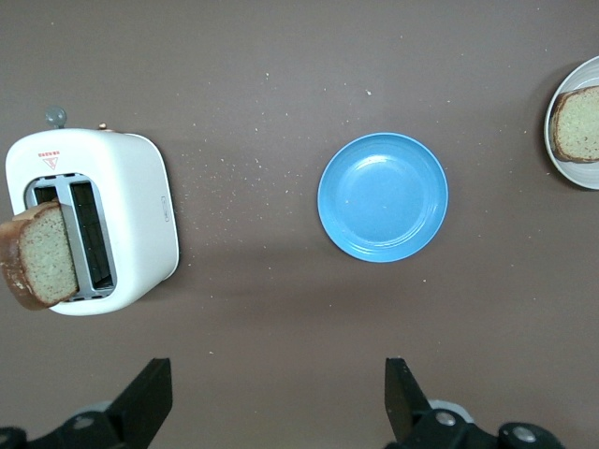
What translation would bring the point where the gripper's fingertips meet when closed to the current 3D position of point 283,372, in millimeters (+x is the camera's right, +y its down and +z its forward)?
(-23, 188, 462)

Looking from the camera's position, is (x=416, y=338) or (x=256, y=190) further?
(x=416, y=338)

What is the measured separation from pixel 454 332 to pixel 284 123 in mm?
446

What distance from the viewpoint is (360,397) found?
63.4 centimetres

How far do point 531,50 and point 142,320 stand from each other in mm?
745

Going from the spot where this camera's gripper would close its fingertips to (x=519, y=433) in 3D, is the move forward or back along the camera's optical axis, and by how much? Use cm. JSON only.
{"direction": "back", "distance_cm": 7.0}

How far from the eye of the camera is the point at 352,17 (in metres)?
0.528

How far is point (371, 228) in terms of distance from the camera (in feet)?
1.887

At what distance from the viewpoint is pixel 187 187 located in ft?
1.869

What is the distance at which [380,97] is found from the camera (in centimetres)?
54.8

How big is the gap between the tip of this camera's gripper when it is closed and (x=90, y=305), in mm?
360

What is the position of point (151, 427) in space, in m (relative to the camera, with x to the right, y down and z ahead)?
(-0.055, 0.072, 0.131)

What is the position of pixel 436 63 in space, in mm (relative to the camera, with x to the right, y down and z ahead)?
(201, -248, 539)

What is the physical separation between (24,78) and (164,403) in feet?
2.013

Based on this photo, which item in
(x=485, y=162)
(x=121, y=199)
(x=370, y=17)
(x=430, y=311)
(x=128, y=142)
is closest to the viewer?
(x=121, y=199)

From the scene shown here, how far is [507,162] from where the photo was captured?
1.854 ft

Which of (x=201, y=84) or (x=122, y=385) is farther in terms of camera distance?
(x=122, y=385)

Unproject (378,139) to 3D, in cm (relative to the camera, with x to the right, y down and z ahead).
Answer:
(11.3, -13.2, 54.0)

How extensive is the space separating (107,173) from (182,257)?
0.701 ft

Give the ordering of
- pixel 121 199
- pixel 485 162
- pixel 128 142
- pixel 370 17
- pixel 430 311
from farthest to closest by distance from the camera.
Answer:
1. pixel 430 311
2. pixel 485 162
3. pixel 370 17
4. pixel 128 142
5. pixel 121 199

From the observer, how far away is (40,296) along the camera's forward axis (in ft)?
1.212

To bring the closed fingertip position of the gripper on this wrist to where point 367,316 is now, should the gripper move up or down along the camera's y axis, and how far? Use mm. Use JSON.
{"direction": "down", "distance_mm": 86}

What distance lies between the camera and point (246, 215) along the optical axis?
57.8 cm

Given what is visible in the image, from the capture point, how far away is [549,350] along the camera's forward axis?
61.9 centimetres

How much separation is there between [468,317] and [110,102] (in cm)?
66.9

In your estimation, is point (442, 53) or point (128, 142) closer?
point (128, 142)

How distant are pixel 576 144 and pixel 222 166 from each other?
536 mm
